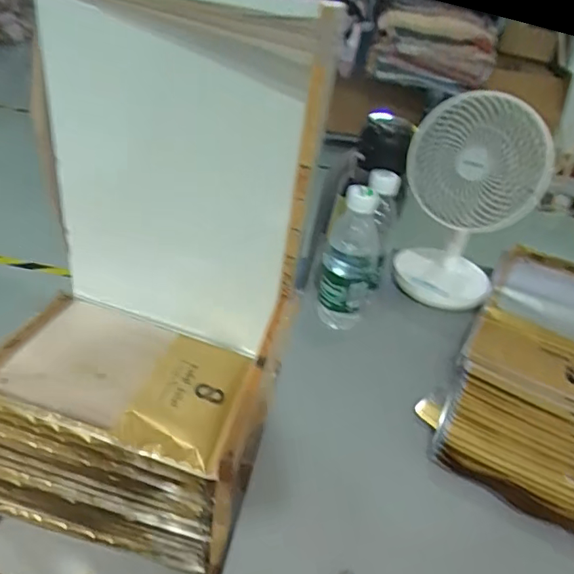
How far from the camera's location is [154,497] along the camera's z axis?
0.629 meters

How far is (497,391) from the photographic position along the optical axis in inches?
19.89

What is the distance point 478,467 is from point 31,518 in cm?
62.4

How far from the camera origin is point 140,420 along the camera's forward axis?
2.021 feet

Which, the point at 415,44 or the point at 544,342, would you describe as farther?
the point at 415,44

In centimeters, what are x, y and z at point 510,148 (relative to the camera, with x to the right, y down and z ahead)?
(26.5, -16.4, 58.5)

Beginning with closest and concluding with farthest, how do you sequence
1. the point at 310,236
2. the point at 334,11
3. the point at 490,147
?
the point at 334,11 → the point at 490,147 → the point at 310,236

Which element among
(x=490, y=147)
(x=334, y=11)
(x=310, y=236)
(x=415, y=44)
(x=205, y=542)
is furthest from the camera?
(x=415, y=44)

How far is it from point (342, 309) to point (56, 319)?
0.423 meters

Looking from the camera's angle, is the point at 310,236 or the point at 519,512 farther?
the point at 310,236

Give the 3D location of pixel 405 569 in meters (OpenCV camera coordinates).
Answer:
(0.103, 0.245, 0.426)

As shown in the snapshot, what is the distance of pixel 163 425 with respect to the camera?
0.621m

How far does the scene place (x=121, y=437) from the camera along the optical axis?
601mm

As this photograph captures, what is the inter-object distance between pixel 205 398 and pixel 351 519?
0.294m

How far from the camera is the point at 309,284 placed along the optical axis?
27.02 inches

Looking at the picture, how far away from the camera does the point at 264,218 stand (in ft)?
3.336

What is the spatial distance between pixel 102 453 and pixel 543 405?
50.5 centimetres

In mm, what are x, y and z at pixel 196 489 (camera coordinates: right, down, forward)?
(-111, 247, 604)

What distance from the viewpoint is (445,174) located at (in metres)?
0.624

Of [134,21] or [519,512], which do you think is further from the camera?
[134,21]

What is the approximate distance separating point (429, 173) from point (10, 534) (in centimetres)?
77.0

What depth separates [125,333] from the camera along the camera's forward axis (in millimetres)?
742

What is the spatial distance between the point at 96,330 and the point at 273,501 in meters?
0.419
